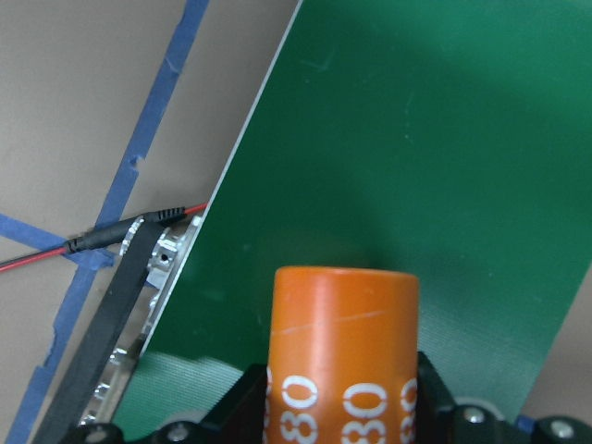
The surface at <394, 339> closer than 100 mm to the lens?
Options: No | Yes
No
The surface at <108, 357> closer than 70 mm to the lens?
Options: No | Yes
No
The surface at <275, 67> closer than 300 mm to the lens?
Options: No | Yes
Yes
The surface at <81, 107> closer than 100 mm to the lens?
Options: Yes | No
No
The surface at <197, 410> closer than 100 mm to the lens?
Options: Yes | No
No
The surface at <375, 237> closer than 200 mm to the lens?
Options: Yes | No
Yes
